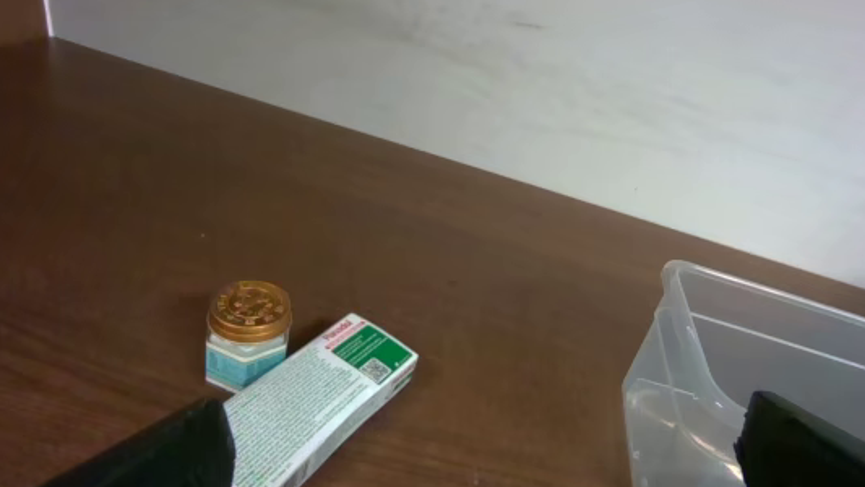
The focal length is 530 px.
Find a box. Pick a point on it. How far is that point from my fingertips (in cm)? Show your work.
Where the fingertips would meet: at (486, 423), depth ≈ 9.5 cm
Box: at (297, 413), depth ≈ 24.8 cm
Ahead = object depth - fingertip depth = 24.8 - 9.5 = 15.3 cm
Right of the fingertips ≈ -9.1 cm
Down from the fingertips ≈ 5.0 cm
Distance = sqrt(ahead^2 + right^2 + down^2) = sqrt(15.3^2 + (-9.1)^2 + 5.0^2) = 18.5 cm
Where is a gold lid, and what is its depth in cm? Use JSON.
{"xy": [250, 309], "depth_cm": 26.6}
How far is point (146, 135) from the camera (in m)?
0.485
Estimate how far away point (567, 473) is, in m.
0.298
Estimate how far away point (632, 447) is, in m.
0.326
